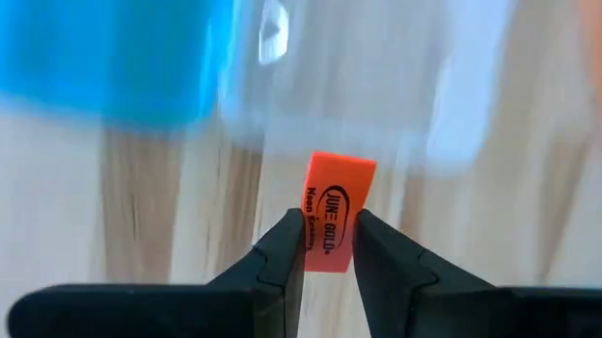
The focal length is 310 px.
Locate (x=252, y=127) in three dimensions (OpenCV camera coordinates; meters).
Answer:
(-0.028, -0.023, 0.178)

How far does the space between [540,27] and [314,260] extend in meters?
0.216

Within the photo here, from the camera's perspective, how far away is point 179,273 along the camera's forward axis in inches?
6.87

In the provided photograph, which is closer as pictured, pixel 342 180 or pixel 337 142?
pixel 342 180

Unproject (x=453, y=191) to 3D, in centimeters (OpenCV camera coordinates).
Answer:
(9.6, 1.4, 19.4)

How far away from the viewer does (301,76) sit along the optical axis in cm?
18.0

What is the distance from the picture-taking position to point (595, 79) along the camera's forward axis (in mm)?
204

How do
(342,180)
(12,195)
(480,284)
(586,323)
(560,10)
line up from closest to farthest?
(586,323), (480,284), (342,180), (12,195), (560,10)

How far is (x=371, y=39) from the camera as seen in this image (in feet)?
0.607

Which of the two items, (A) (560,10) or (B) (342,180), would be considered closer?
(B) (342,180)

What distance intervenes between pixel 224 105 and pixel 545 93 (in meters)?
0.205

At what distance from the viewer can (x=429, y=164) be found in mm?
191

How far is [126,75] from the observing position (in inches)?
6.64

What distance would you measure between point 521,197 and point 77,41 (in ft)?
0.911

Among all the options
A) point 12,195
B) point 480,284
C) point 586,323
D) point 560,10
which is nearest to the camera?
point 586,323

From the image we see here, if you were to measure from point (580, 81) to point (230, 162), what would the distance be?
0.233m

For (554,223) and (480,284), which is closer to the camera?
(480,284)

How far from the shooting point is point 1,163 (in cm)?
16.3

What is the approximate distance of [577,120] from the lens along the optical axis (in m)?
0.203

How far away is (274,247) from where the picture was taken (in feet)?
0.244

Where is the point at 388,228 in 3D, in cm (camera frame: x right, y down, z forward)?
(2.5, 1.7, 8.8)

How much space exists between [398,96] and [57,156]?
0.634 ft

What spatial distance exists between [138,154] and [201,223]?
0.167 ft
